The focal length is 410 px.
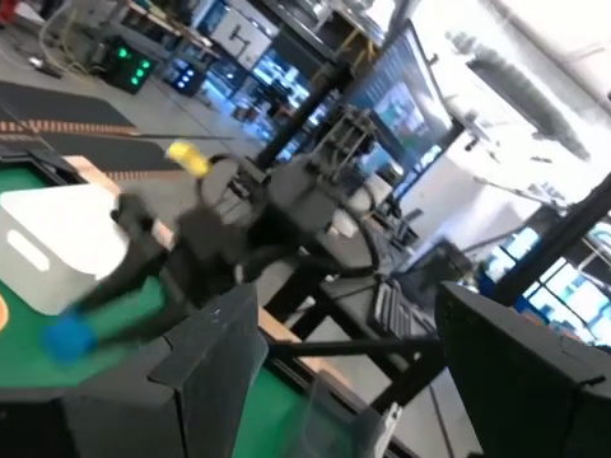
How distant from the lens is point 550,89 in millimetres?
3718

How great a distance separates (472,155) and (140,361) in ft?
16.155

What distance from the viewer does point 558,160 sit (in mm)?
4204

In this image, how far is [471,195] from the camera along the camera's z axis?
455.4 centimetres

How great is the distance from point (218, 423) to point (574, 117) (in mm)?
4498

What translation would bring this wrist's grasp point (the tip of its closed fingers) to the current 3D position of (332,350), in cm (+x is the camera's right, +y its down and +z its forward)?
(3.5, 17.9, 56.5)

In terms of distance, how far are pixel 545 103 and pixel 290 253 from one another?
4.219m

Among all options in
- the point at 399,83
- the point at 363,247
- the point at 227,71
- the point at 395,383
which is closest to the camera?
the point at 395,383

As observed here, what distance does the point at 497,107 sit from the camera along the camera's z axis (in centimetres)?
445.1

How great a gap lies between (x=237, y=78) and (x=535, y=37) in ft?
10.460

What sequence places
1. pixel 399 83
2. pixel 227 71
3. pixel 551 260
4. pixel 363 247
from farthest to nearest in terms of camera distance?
pixel 227 71 → pixel 363 247 → pixel 399 83 → pixel 551 260

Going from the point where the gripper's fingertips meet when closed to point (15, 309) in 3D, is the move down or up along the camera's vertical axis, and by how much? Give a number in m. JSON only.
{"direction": "down", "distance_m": 0.069}

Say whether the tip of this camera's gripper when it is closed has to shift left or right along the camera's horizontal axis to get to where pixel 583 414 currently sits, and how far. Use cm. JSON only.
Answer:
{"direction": "right", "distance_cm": 2.8}

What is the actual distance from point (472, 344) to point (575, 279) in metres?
5.106

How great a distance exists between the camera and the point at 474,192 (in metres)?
4.547

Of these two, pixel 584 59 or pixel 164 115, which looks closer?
pixel 584 59

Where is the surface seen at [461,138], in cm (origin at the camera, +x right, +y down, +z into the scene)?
(172.1, -100.4, 455.5)

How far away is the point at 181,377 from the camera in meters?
0.060

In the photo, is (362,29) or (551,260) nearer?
(551,260)

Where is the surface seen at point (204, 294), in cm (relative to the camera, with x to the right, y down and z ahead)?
(-8.5, 5.5, 34.6)

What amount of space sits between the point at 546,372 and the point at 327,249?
98.9cm

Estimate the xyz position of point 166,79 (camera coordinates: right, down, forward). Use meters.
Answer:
(-1.744, -1.868, 5.153)

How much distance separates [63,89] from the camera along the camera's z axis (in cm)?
323.1

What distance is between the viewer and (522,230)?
442.4cm

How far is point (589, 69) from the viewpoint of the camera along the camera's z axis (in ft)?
11.397

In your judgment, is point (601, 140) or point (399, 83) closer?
point (399, 83)

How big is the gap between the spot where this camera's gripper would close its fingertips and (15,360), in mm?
433
